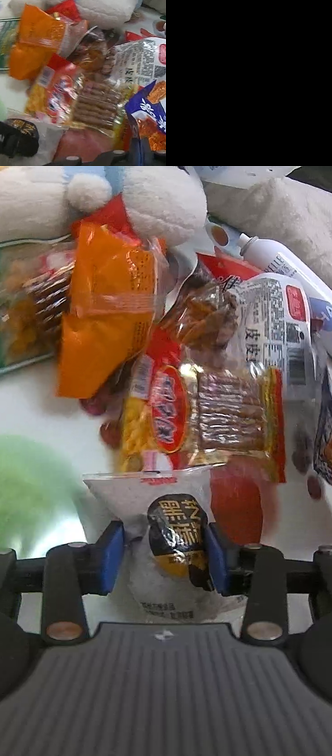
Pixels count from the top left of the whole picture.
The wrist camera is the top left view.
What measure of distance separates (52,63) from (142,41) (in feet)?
0.42

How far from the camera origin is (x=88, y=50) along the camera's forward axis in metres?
0.28

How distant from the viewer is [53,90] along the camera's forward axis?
26.1cm

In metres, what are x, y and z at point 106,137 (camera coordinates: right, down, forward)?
(0.026, 0.063, 0.239)

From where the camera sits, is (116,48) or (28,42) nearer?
(28,42)

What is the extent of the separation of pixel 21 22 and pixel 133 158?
0.22 meters

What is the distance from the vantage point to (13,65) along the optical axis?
0.26 m

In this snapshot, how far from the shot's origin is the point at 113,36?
0.39 meters

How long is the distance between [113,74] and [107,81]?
0.01m

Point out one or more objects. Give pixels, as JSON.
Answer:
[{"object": "blue snack packet", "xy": [162, 109]}]

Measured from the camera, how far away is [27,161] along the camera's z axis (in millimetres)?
198

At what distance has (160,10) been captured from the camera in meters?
0.46

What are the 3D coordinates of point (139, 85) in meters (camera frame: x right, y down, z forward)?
(0.076, 0.003, 0.276)

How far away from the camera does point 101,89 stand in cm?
26.6

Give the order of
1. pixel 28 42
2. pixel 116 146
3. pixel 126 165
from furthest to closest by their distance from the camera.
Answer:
pixel 28 42
pixel 116 146
pixel 126 165

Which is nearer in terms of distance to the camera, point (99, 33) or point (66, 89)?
point (66, 89)

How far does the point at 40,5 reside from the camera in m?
0.32

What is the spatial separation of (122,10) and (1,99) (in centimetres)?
23.5
